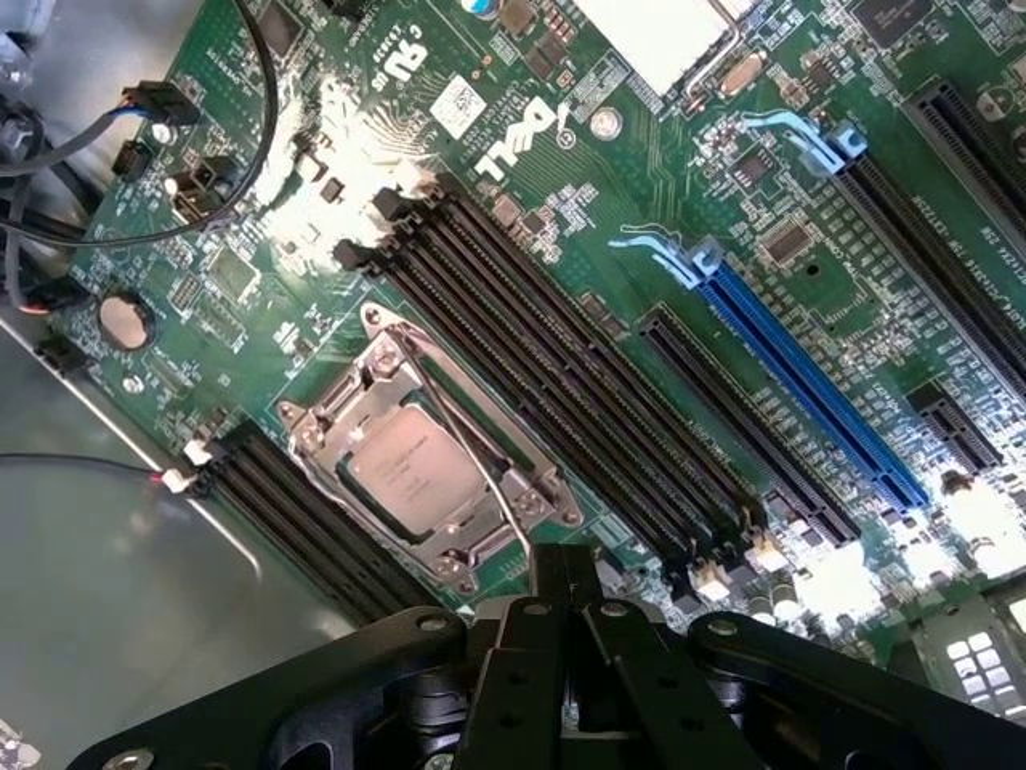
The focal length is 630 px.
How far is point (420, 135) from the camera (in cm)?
18.2
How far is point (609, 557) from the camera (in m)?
0.219
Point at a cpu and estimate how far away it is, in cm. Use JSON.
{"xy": [412, 469], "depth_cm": 22.0}
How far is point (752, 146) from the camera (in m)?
0.160
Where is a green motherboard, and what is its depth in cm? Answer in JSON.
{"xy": [802, 241], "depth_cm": 16.6}
